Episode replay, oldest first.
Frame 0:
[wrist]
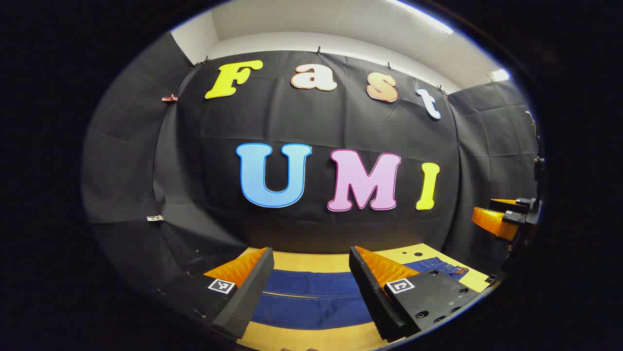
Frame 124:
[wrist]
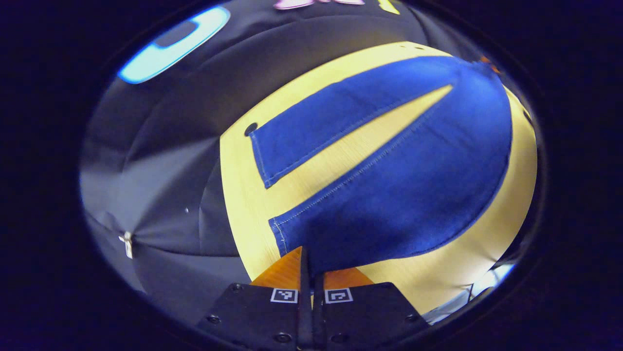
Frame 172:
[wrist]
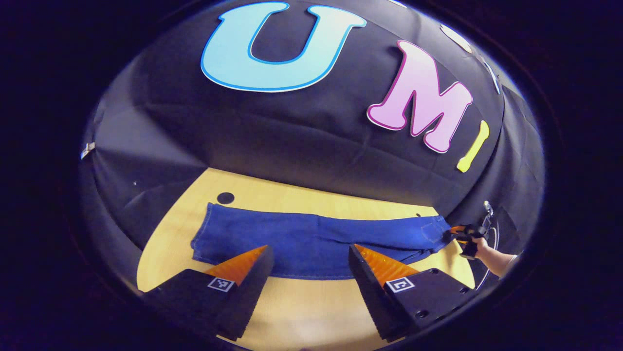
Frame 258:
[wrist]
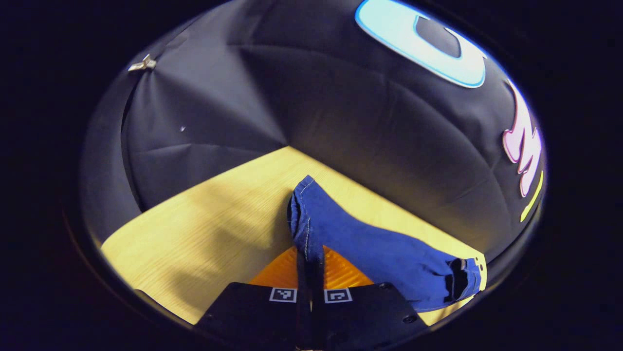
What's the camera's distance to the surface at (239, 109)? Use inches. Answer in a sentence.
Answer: From the lens, the surface at (239, 109) is about 13.3 inches away.
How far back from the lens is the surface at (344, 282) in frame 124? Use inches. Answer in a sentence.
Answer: Looking through the camera, the surface at (344, 282) in frame 124 is about 3.0 inches away.
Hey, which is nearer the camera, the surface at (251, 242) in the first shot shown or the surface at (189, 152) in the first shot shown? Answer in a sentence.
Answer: Of the two, the surface at (251, 242) in the first shot shown and the surface at (189, 152) in the first shot shown, the one nearest the camera is the surface at (189, 152) in the first shot shown.
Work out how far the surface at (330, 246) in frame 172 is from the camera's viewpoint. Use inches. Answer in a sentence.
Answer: From where the picture was taken, the surface at (330, 246) in frame 172 is about 14.6 inches away.
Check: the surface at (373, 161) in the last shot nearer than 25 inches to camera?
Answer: Yes.
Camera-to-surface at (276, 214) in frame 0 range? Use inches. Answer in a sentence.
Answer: Along the camera's viewing axis, the surface at (276, 214) in frame 0 is 28.9 inches out.
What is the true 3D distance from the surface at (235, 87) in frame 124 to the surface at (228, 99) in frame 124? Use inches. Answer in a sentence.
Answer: The straight-line distance between the surface at (235, 87) in frame 124 and the surface at (228, 99) in frame 124 is 1.9 inches.
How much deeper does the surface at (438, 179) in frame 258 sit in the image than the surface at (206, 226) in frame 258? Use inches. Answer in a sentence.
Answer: The depth gap between the surface at (206, 226) in frame 258 and the farther surface at (438, 179) in frame 258 is 4.8 inches.
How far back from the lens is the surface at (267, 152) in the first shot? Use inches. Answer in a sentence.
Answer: The depth of the surface at (267, 152) in the first shot is 27.2 inches.
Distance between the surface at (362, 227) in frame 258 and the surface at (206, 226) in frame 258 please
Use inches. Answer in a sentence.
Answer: The vector from the surface at (362, 227) in frame 258 to the surface at (206, 226) in frame 258 has a length of 9.5 inches.
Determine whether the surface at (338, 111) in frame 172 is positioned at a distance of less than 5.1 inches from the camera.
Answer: No.
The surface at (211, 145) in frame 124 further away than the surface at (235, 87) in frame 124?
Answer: Yes.
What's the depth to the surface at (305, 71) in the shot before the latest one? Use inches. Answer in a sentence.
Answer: The camera is separated from the surface at (305, 71) in the shot before the latest one by 9.5 inches.
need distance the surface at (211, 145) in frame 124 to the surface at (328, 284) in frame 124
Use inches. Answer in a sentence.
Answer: Between the surface at (211, 145) in frame 124 and the surface at (328, 284) in frame 124, the distance is 22.4 inches.
